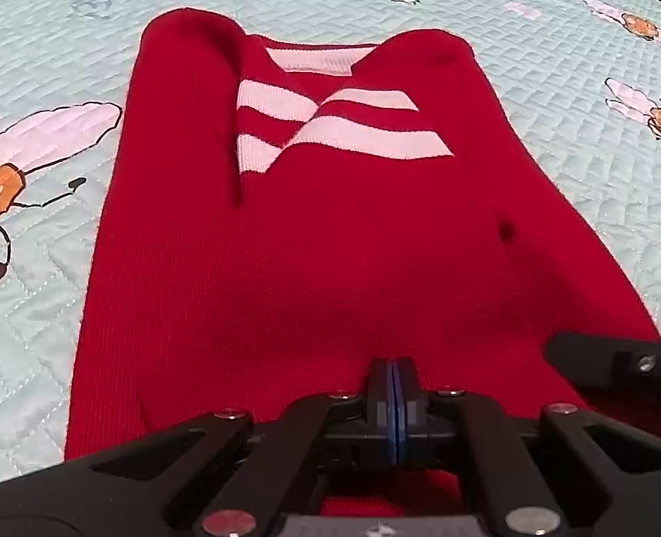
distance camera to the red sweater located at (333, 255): 169 mm
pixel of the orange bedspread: Not found
